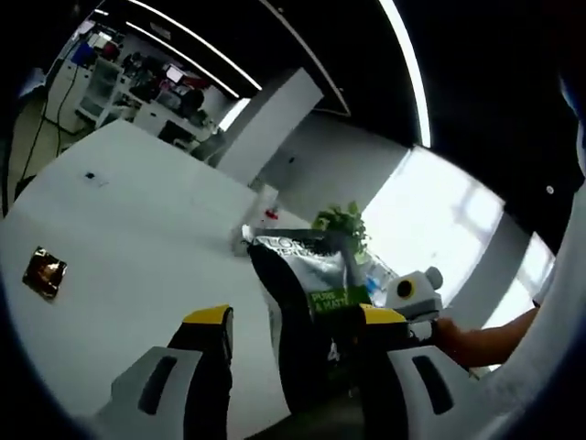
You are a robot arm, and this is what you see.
- hey which is further back, the white table at (x=137, y=211) or the silver-and-black pouch at (x=307, y=302)
Answer in a sentence.
- Seen from the camera, of the white table at (x=137, y=211) and the silver-and-black pouch at (x=307, y=302) the further one is the white table.
- Now find how far pixel (x=202, y=279) is from the white table at (x=137, y=211). Report lengths in meters. Answer in a sentence.
- Measured point to point, the white table at (x=137, y=211) and pixel (x=202, y=279) are 0.200 meters apart.
- If you stretched a string from pixel (x=232, y=256) straight to the silver-and-black pouch at (x=307, y=302), how long would it be, in meters? Answer in a sentence.
- The distance from pixel (x=232, y=256) to the silver-and-black pouch at (x=307, y=302) is 0.392 meters.
- whether pixel (x=138, y=285) is farther from the viewer than pixel (x=202, y=279)
Return a boolean.
- False
- I want to know how far pixel (x=232, y=256) is from the camera. Report lengths in meters. Answer in a sentence.
- The camera sees pixel (x=232, y=256) at a depth of 0.454 meters.
- Give me the depth of pixel (x=243, y=369). Report lengths in meters. Answer in a sentence.
- As far as I can tell, pixel (x=243, y=369) is 0.199 meters from the camera.
